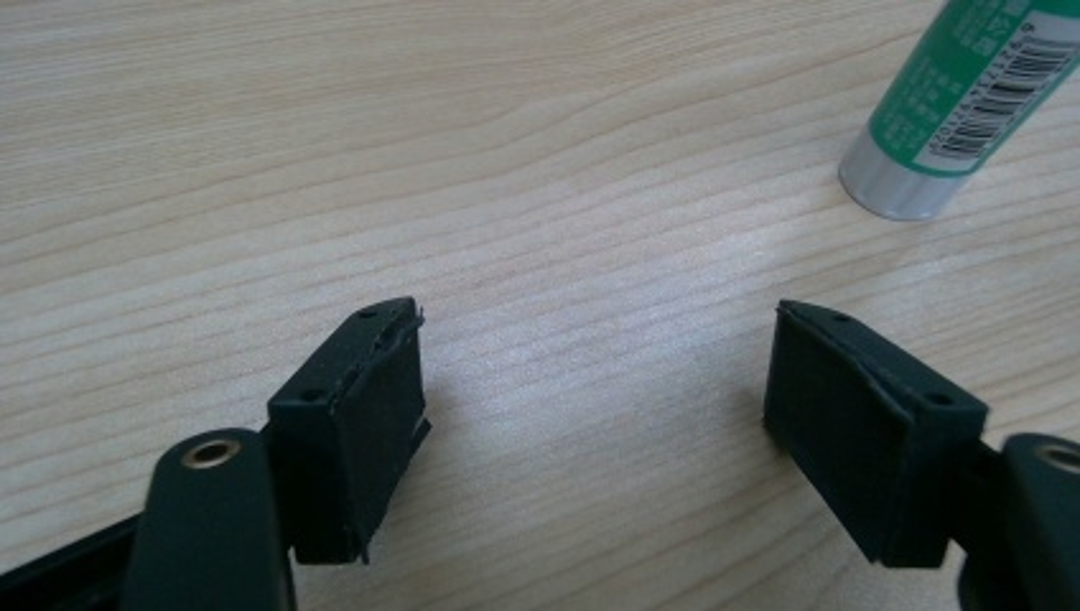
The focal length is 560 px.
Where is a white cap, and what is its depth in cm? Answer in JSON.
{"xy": [902, 194], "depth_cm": 12.3}
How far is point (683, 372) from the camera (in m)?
0.110
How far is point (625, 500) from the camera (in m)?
0.098
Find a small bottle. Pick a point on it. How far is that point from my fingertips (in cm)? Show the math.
Where the fingertips would meet: pixel (587, 342), depth: about 11.4 cm
Small bottle: pixel (992, 59), depth: about 9.6 cm
Ahead = object depth - fingertip depth = 9.6 - 11.4 = -1.8 cm
Right of the fingertips: about 6.9 cm
Down from the fingertips: about -5.0 cm
Distance = sqrt(ahead^2 + right^2 + down^2) = sqrt((-1.8)^2 + 6.9^2 + (-5.0)^2) = 8.7 cm
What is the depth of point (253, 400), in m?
0.107
